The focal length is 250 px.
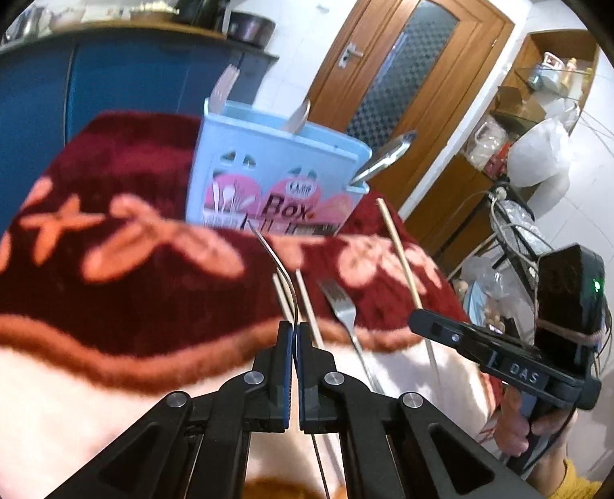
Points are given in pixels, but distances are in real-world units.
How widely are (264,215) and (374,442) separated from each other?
219 mm

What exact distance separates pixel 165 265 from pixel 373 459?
18.4cm

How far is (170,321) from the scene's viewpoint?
14.4 cm

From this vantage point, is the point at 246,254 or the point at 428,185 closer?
the point at 246,254

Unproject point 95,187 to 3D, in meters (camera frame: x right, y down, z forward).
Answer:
(-0.232, -0.073, 0.195)

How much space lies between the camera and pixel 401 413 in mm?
60

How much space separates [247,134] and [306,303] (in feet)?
0.472

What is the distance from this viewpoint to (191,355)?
13.6cm

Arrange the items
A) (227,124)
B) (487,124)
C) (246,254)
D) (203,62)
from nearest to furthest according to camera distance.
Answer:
(227,124) < (246,254) < (203,62) < (487,124)

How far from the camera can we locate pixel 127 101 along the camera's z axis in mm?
461

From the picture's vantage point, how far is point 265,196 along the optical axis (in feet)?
0.733

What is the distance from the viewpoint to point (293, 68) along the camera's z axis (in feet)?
3.931

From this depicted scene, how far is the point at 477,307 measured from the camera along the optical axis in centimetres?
46.2

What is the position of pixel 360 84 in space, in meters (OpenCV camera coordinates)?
(0.319, -0.955, 1.194)

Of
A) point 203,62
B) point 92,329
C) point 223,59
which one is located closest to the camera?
point 92,329

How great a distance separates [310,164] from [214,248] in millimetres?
112

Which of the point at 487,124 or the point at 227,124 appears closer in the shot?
the point at 227,124

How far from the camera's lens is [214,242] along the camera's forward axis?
8.34 inches

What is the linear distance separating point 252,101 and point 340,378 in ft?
5.263

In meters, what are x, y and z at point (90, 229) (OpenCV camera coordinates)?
(-0.185, -0.021, 0.155)

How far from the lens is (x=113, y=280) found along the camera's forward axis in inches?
5.53

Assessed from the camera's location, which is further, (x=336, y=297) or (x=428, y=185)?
(x=428, y=185)

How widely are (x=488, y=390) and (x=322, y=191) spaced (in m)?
0.329
